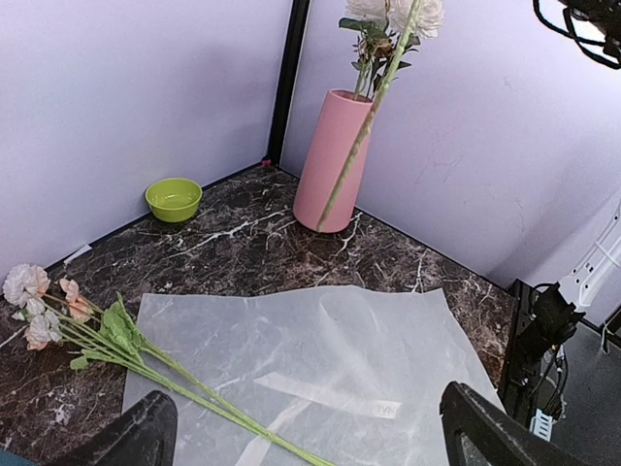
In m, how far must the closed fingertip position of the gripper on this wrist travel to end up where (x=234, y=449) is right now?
0.314

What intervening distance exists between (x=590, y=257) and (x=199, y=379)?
23.38 inches

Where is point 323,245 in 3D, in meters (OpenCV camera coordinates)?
(0.042, 0.021, 0.652)

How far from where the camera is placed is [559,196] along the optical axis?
0.554 m

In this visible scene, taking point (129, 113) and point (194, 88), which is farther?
point (194, 88)

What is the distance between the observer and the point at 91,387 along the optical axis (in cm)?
33.7

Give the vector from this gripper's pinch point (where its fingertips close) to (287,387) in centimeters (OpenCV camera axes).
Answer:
(-2.1, 14.5, 31.0)

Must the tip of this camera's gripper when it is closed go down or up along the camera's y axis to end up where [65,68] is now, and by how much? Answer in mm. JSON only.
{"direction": "up", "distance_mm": 294}

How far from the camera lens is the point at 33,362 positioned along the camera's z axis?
0.332 m

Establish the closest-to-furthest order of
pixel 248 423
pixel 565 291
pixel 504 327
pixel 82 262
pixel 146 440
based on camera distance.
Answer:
pixel 146 440 → pixel 248 423 → pixel 565 291 → pixel 82 262 → pixel 504 327

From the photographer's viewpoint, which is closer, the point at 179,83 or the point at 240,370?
the point at 240,370

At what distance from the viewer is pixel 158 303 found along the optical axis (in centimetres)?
46.9

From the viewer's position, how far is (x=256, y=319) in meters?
0.483

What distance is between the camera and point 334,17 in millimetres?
671

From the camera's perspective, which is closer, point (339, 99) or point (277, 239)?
point (339, 99)

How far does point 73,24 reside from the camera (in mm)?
327

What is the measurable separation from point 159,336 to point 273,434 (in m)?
0.206

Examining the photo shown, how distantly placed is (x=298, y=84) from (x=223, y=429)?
30.69 inches

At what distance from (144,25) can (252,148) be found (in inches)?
18.15

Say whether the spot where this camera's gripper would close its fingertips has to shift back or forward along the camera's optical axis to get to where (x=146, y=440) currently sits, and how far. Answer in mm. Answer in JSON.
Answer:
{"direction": "back", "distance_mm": 23}

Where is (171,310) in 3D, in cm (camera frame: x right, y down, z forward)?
(-19.6, 11.3, 46.4)

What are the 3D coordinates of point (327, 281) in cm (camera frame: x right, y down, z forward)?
(4.4, 8.1, 57.5)

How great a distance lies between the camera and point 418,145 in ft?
2.298

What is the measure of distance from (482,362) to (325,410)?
29.0 cm

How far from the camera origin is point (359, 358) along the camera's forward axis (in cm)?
44.4

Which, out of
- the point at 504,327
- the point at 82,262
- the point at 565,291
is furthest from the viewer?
the point at 504,327

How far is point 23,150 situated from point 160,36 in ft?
0.955
